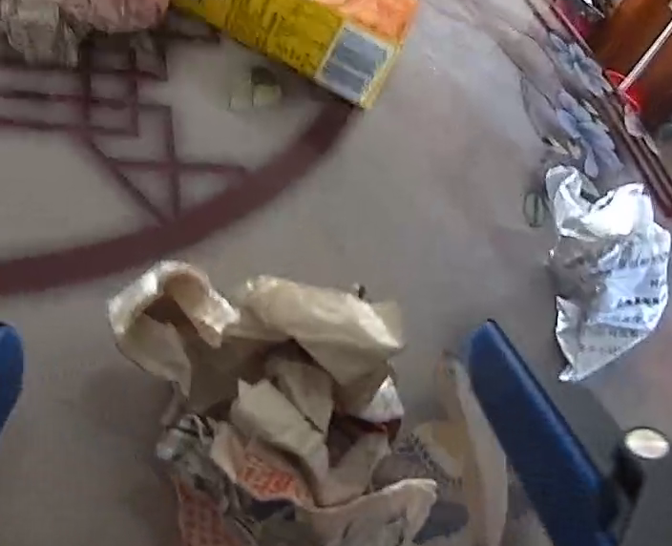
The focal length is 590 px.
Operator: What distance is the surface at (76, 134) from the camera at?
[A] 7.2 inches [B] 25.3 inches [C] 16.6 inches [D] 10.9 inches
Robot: [A] 7.2 inches
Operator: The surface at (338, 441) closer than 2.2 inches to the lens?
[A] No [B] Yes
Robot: [A] No
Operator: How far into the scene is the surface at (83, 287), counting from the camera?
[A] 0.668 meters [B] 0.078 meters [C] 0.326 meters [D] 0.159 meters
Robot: [D] 0.159 meters
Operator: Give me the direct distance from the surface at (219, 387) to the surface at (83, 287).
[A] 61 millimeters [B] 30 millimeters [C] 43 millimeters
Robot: [A] 61 millimeters
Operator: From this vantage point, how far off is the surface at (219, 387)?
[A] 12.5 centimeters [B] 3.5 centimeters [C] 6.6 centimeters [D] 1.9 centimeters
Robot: [A] 12.5 centimeters
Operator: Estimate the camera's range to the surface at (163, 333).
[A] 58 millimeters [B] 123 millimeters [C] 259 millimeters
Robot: [B] 123 millimeters
